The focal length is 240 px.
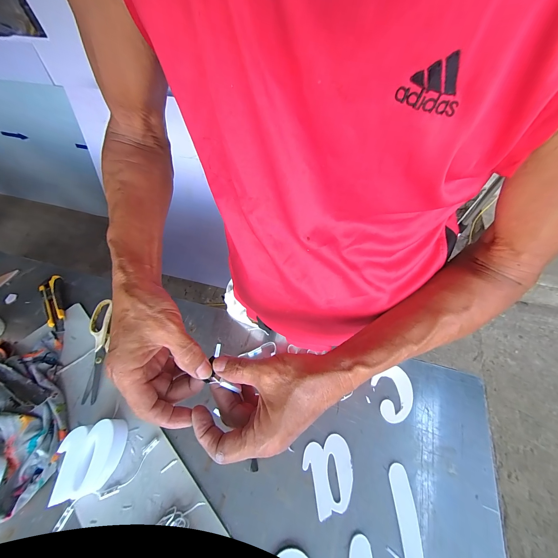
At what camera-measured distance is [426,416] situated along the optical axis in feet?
1.285

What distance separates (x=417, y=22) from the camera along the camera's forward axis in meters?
0.112

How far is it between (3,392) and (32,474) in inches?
5.39

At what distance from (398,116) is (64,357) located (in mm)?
618

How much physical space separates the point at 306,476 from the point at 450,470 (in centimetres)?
21.0

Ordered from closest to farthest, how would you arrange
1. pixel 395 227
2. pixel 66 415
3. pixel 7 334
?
pixel 395 227 → pixel 66 415 → pixel 7 334

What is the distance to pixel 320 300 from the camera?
265mm

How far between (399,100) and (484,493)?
50.0 centimetres

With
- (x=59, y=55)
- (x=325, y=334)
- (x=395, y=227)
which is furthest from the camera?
(x=59, y=55)

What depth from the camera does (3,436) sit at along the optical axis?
1.204ft

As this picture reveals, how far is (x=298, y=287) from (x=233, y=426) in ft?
0.483

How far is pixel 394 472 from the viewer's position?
35.3 centimetres

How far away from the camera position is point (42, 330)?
0.482 metres

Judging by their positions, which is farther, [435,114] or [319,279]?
[319,279]

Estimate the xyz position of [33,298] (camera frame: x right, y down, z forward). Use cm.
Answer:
(-53.8, 4.3, 53.1)

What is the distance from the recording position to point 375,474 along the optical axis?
0.355 meters

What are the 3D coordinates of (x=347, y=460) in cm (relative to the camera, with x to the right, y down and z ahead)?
(10.2, 27.2, 36.4)

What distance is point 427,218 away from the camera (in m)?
0.232

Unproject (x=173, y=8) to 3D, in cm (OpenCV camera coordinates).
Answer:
(-6.8, -17.6, 15.7)

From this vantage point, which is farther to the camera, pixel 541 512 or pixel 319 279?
pixel 541 512

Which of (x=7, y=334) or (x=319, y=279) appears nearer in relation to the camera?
(x=319, y=279)

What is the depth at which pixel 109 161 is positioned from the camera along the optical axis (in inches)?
11.75

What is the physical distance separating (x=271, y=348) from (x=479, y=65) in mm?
432
